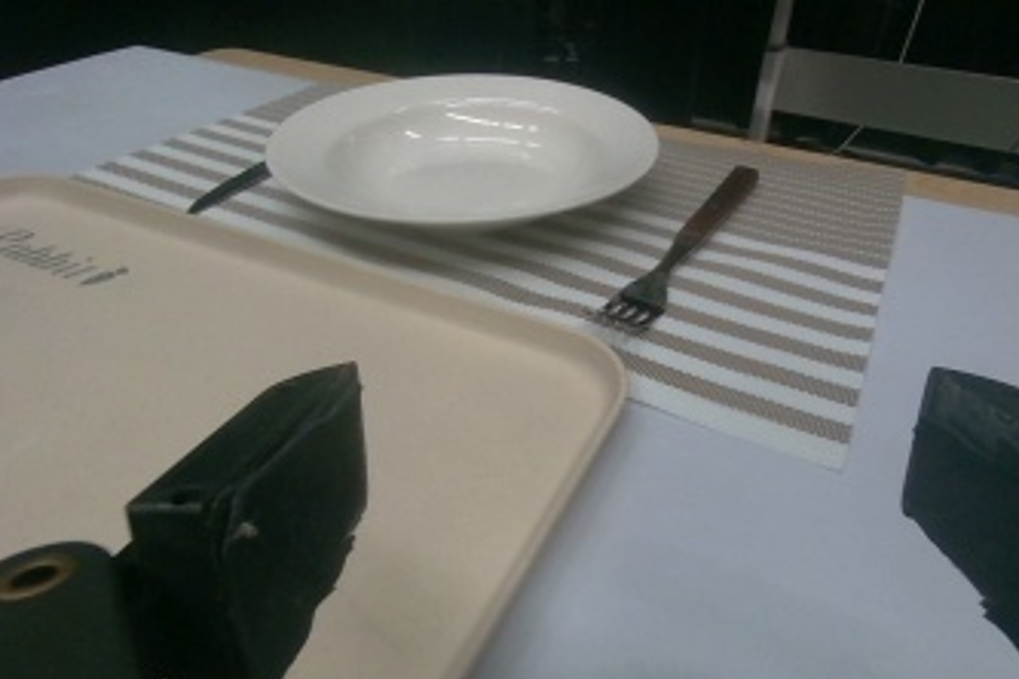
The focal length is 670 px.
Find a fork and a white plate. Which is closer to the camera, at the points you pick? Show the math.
Fork: at (628, 313), depth ≈ 29.8 cm
White plate: at (472, 148), depth ≈ 41.9 cm
Depths: 29.8 < 41.9
Closer to the camera: fork
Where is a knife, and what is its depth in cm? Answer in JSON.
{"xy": [246, 175], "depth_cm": 39.7}
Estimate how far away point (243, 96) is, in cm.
51.3
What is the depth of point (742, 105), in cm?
193.0
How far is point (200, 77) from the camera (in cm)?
54.6
